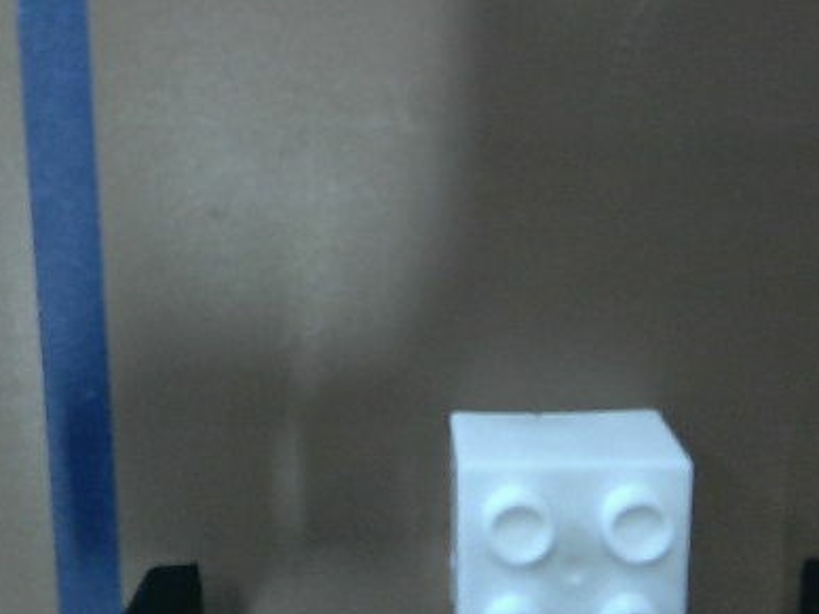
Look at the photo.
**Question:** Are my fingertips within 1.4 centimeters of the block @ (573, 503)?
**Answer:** Nope

